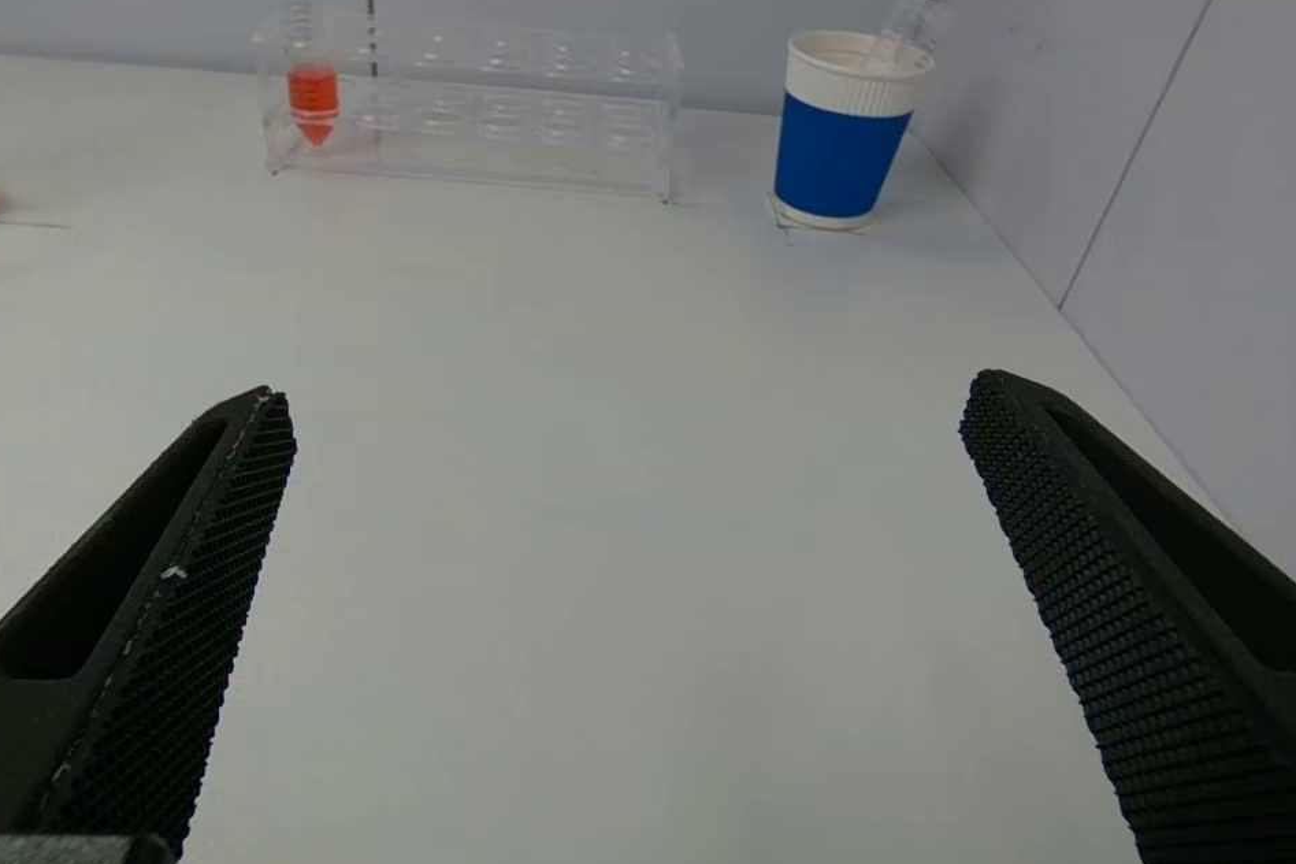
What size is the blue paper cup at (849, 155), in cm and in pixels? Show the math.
Actual span ≈ 11.0 cm
Opposite edges: (842, 227), (863, 34)
Apparent span = √((863 − 842)² + (227 − 34)²) = 194 px
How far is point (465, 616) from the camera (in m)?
0.273
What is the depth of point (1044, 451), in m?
0.106
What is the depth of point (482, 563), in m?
0.291
